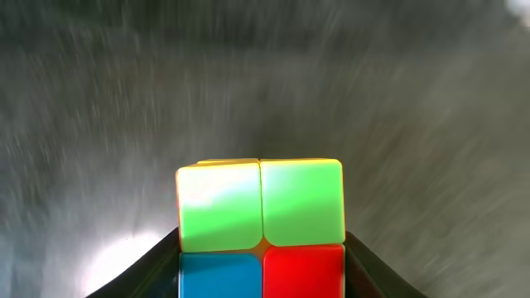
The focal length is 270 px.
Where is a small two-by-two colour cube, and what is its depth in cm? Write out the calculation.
Location: (262, 206)
Endpoints: (180, 228), (344, 228)
Size in pixels = 344 - 180 = 164 px
Real size: about 4.9 cm
Distance from the camera = focal length * real size / size in pixels = 270 * 4.9 / 164 = 8.1 cm
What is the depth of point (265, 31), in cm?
21.7
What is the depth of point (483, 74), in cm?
23.3
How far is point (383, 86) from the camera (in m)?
0.222
